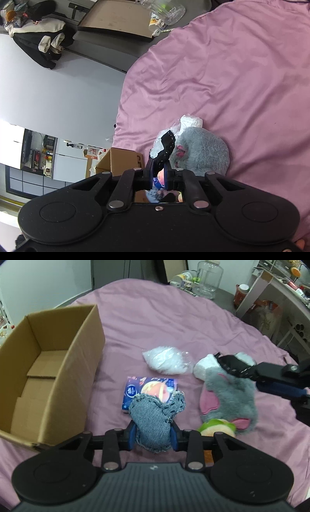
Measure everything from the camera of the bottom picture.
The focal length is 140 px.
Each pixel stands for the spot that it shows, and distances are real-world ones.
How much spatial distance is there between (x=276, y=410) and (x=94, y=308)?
1.225 feet

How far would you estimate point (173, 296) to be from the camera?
1.243 ft

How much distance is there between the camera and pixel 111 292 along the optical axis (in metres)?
0.36

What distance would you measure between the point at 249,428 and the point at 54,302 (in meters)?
1.52

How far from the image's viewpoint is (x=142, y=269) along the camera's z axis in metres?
0.47

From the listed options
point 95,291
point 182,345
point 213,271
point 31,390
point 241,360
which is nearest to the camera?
point 241,360

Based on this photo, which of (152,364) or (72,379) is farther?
(152,364)

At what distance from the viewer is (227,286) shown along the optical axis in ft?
2.10

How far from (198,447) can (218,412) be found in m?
0.09

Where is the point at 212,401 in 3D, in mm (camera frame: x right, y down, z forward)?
(70, 15, 163)

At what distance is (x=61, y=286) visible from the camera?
0.84 metres

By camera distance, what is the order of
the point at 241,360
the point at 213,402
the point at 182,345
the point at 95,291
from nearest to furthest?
the point at 241,360 → the point at 213,402 → the point at 182,345 → the point at 95,291

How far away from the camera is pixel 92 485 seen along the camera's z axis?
44mm

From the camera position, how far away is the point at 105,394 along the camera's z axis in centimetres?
20.0

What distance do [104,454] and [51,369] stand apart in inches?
8.56

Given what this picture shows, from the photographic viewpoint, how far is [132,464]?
0.06 meters

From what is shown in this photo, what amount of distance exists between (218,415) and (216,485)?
118mm

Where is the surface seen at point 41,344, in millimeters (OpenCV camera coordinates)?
(-223, -88, 211)

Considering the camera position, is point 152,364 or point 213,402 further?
point 152,364

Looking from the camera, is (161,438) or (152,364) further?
(152,364)

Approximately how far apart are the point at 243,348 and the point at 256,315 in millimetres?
560

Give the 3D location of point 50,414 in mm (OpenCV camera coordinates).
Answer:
(-79, 19, 88)

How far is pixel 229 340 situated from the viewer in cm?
30.5
